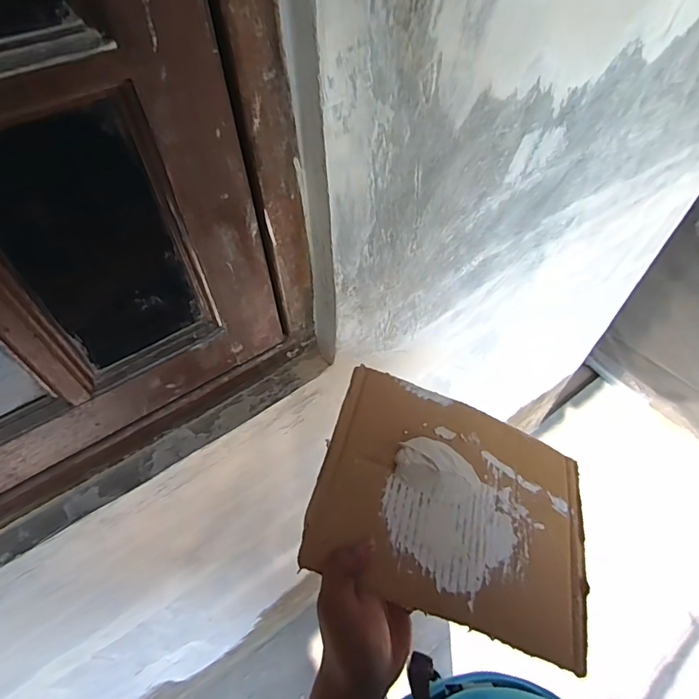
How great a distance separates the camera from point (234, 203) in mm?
334

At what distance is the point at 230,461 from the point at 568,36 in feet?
1.67

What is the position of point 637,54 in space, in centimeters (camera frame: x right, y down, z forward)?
(29.0, -29.8, 45.8)

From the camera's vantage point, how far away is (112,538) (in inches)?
18.19

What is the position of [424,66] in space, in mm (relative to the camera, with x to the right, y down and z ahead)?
(52, -196, 313)

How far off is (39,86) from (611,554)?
1.81 meters

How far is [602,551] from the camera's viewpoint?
1.50m

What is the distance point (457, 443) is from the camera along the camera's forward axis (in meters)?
0.41

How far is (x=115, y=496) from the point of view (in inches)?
16.63

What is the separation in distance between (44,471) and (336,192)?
34.2cm

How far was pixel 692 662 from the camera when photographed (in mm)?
1270

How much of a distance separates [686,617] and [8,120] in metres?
1.83

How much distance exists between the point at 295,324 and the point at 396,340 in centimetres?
14.2

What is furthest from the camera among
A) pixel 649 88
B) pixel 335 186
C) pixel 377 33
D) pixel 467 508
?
pixel 649 88

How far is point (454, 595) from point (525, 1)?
438mm

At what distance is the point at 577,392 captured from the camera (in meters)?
1.77

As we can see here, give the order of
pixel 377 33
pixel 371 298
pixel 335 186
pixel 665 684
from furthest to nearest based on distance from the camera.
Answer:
1. pixel 665 684
2. pixel 371 298
3. pixel 335 186
4. pixel 377 33

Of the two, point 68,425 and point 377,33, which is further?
point 68,425

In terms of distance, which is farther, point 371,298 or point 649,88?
point 649,88

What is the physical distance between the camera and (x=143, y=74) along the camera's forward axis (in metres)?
0.25

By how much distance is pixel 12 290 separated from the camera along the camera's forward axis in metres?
0.29

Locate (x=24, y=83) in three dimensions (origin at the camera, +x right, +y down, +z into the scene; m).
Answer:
(-0.160, -0.131, 0.223)
